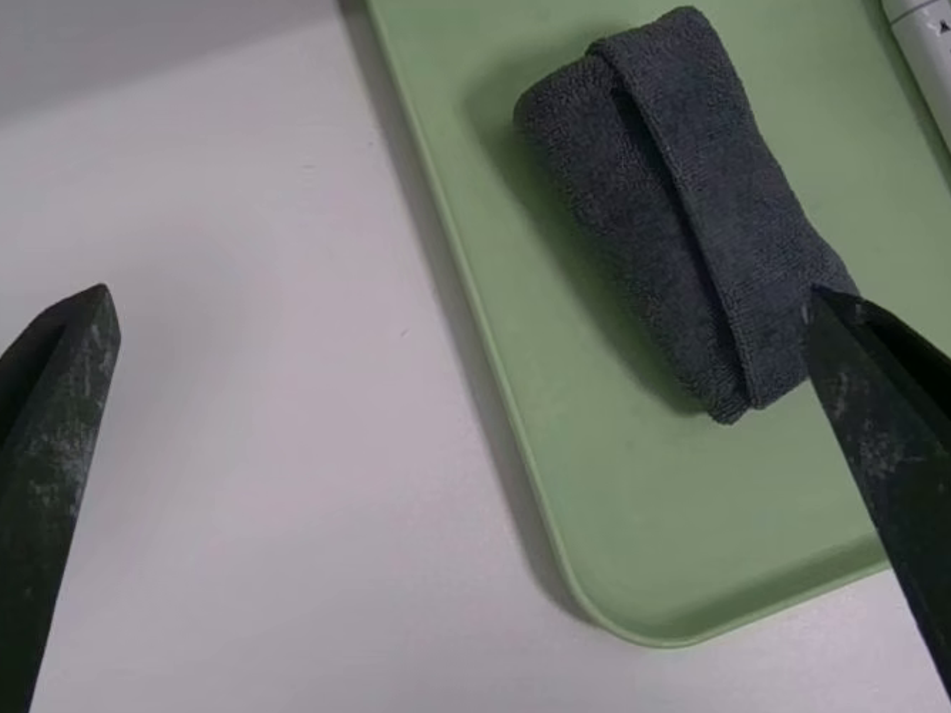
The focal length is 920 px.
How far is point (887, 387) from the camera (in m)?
0.101
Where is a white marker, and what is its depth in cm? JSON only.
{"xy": [923, 20], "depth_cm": 30.3}
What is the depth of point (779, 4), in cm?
31.6
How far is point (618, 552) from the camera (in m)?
0.291
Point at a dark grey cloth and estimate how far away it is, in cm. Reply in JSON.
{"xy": [638, 123], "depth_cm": 26.3}
